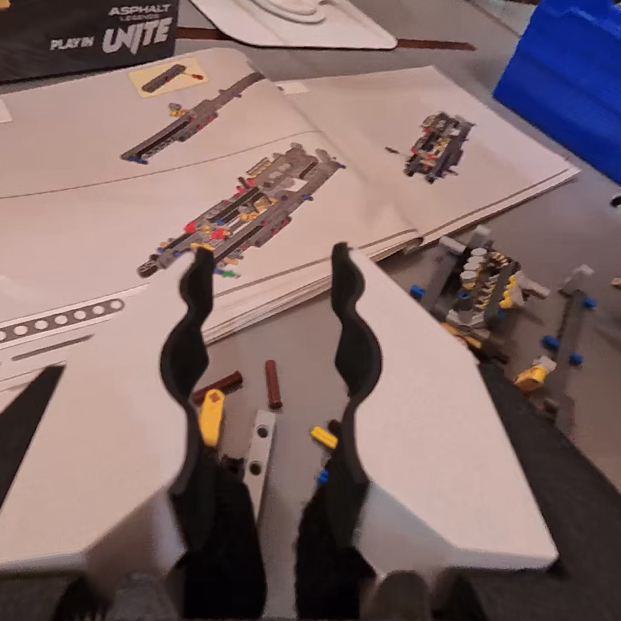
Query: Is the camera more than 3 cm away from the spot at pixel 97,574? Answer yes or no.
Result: yes
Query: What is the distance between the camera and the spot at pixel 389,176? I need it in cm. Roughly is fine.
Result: 37 cm
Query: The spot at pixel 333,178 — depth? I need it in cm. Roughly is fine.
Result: 32 cm
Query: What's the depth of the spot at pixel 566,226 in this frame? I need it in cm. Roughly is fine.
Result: 42 cm
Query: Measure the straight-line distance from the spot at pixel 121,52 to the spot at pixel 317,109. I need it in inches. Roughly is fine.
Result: 6 in
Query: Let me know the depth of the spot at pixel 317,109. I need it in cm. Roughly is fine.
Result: 40 cm
